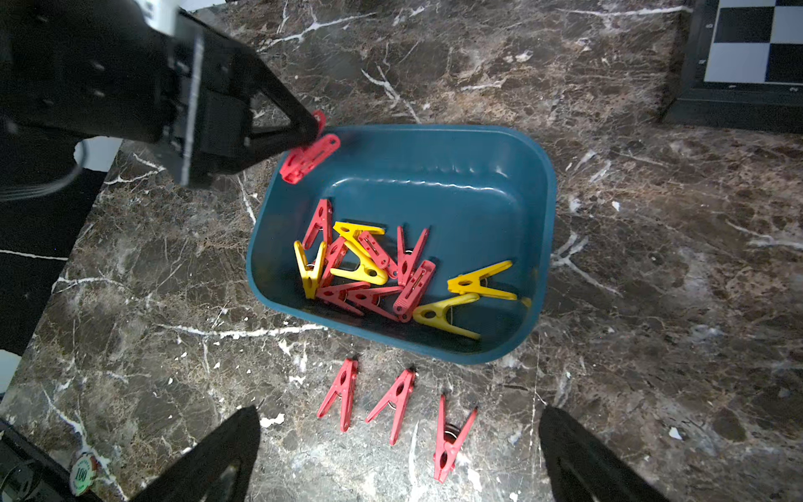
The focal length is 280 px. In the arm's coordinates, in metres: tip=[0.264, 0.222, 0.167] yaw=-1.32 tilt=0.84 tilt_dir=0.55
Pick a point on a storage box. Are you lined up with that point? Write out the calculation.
Storage box: at (434, 157)
Spot straight below the gripper: (457, 385)
Gap right in the picture ~ -0.005 m
Gap up in the picture ~ 0.183 m
Picture right, in the arm's axes = (cos(yaw), sin(yaw)) = (cos(-1.32), sin(-1.32)) = (0.248, -0.969)
Picture up, in the arm's axes = (-sin(yaw), cos(yaw)) = (0.969, 0.248)
Move = gap right * picture right + gap up * picture up = -0.005 * (0.248, -0.969) + 0.183 * (0.969, 0.248) = (0.176, 0.050) m
Target = tip + move = (0.264, 0.222) + (0.176, 0.050) = (0.440, 0.272) m
Length of the move = sqrt(0.176**2 + 0.050**2) = 0.183 m
Lined up (within 0.02 m)? 0.183 >= 0.02, so no
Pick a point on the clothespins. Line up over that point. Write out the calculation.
Clothespins: at (369, 270)
Spot straight below the gripper: (457, 385)
Gap right in the picture ~ -0.079 m
Gap up in the picture ~ 0.097 m
Picture right, in the arm's axes = (cos(yaw), sin(yaw)) = (cos(-1.32), sin(-1.32)) = (0.248, -0.969)
Picture up, in the arm's axes = (-sin(yaw), cos(yaw)) = (0.969, 0.248)
Move = gap right * picture right + gap up * picture up = -0.079 * (0.248, -0.969) + 0.097 * (0.969, 0.248) = (0.074, 0.101) m
Target = tip + move = (0.264, 0.222) + (0.074, 0.101) = (0.338, 0.323) m
Length of the move = sqrt(0.074**2 + 0.101**2) = 0.125 m
Lined up before the move (within 0.02 m)? 0.125 >= 0.02, so no
